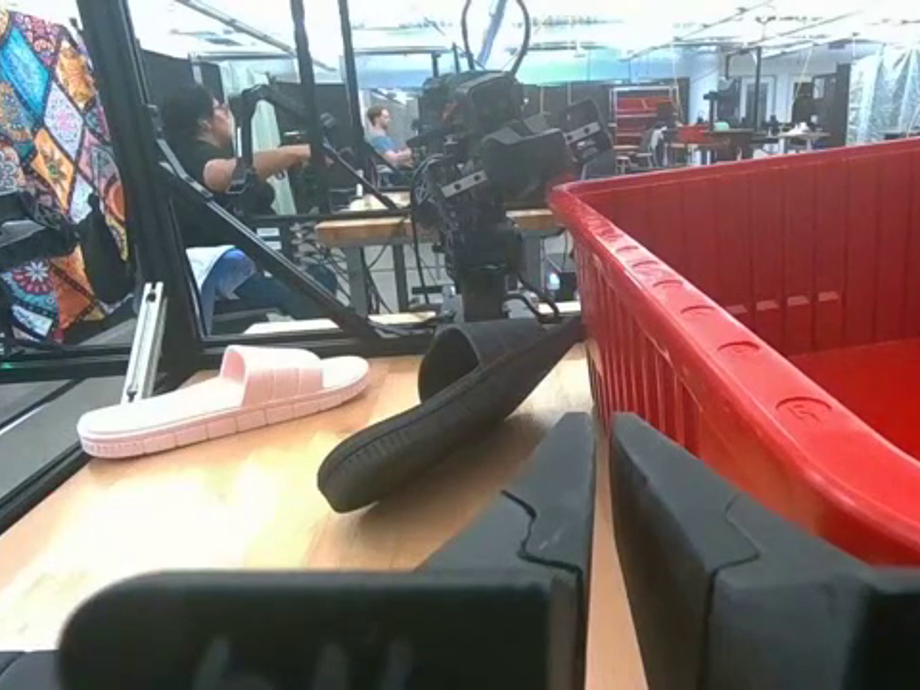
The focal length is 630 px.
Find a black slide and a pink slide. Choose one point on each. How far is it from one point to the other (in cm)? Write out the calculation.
Black slide: at (493, 357), depth: about 48.7 cm
Pink slide: at (278, 384), depth: about 60.0 cm
Offset across the image: about 21.9 cm
Depth offset = 60.0 - 48.7 = 11.3 cm
Straight-line distance = sqrt(offset across the image^2 + depth offset^2) = sqrt(21.9^2 + 11.3^2) = 24.6 cm
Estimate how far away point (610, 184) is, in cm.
58.6
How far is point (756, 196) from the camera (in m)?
0.602
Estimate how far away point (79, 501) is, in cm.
48.8
